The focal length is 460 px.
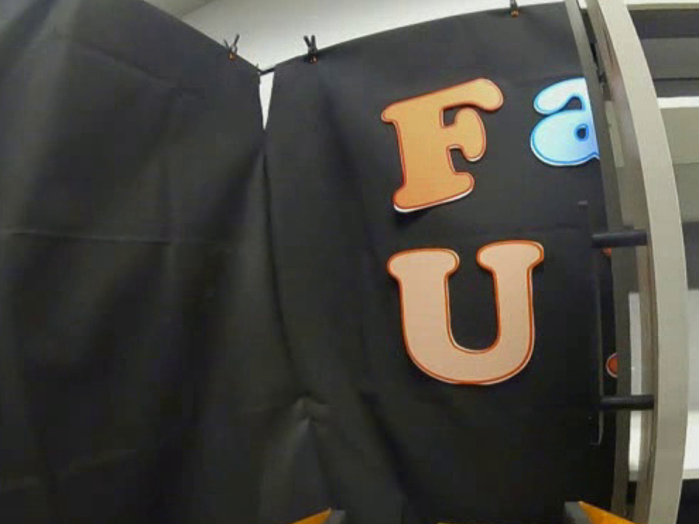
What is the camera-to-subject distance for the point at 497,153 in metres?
0.90

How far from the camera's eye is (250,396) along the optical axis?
966 millimetres

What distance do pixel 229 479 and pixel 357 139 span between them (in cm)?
91.8

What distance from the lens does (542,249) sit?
2.755 ft

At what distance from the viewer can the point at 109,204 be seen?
72.8 cm

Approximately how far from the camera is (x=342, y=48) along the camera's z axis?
43.89 inches

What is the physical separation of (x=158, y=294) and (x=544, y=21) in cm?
107.1

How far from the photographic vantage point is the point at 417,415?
3.163 feet

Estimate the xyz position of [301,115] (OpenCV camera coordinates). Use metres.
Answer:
(-0.140, -0.433, 1.126)

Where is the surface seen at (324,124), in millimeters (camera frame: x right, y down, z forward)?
(-78, -399, 1121)

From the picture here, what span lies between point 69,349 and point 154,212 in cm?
33.7

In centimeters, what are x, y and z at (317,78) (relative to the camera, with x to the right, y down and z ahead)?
(-11.0, -56.0, 113.3)

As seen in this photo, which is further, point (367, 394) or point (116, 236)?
point (367, 394)

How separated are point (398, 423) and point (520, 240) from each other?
54.5 centimetres

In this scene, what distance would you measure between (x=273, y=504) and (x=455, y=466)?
1.432 feet

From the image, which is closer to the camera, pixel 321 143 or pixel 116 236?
pixel 116 236

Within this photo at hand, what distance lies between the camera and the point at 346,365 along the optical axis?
1.05 meters

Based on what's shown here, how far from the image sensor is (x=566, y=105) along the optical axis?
2.689ft

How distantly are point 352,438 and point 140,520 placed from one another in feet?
1.83

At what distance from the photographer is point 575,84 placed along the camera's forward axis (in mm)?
813
